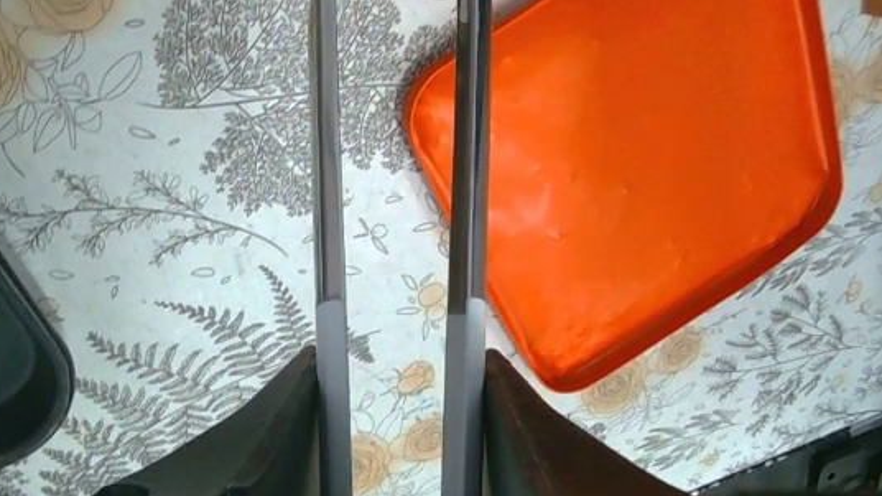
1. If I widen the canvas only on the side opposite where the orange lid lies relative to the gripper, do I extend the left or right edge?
left
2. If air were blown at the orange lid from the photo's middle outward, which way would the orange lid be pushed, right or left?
right
